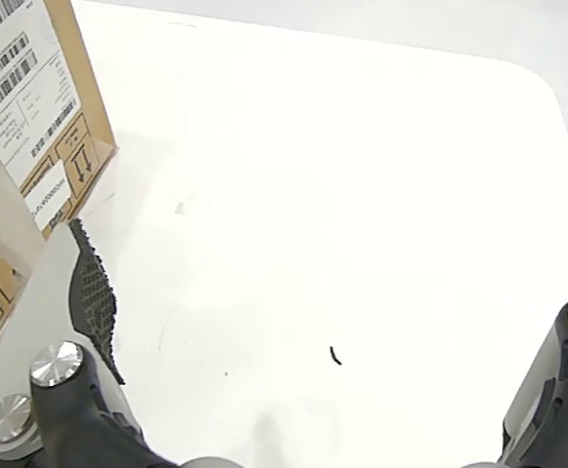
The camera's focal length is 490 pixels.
Is pixel (363, 441) more distant from the camera than 16 centimeters?
=> Yep
Is pixel (524, 100) more distant from the camera than 60 centimeters?
=> Nope
Is pixel (522, 155) more distant from the camera than 30 centimeters?
=> Yep
Is pixel (544, 51) more distant from the camera than 240 centimeters?
=> Nope
Is pixel (392, 51) more distant from the camera than 80 centimeters?
=> Nope
